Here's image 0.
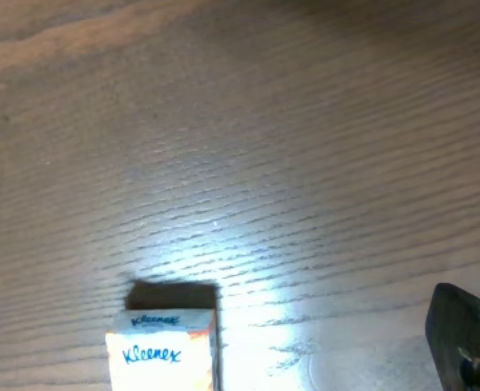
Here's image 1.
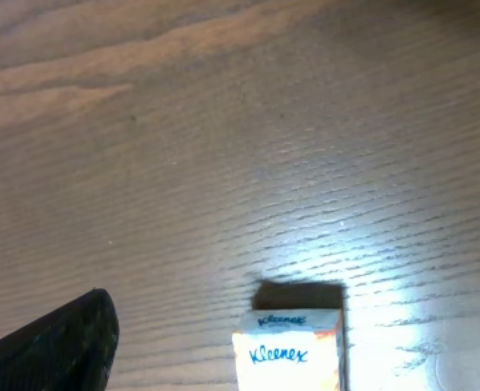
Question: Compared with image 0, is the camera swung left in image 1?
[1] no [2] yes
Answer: 2

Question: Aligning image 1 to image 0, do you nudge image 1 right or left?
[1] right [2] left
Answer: 2

